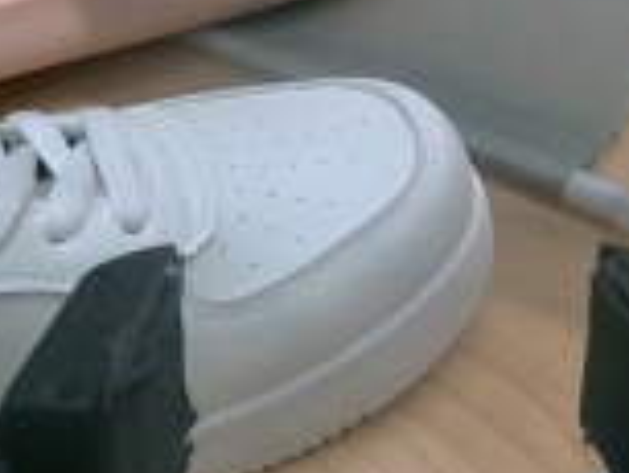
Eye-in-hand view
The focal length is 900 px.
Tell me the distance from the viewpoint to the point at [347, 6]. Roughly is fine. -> 14 inches.
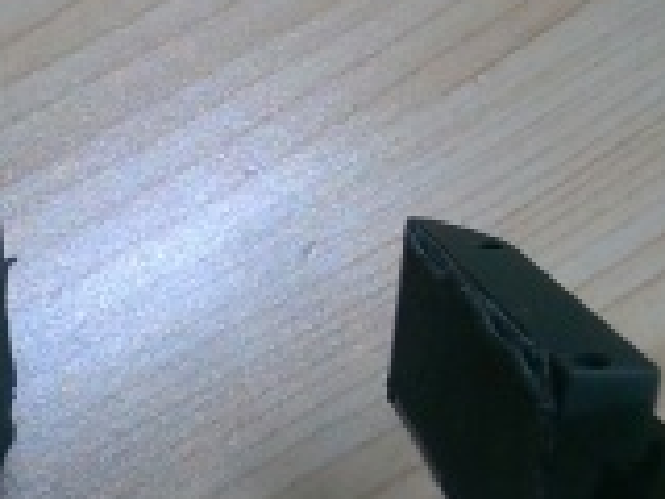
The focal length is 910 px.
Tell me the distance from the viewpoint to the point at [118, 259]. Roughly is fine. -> 5 inches.
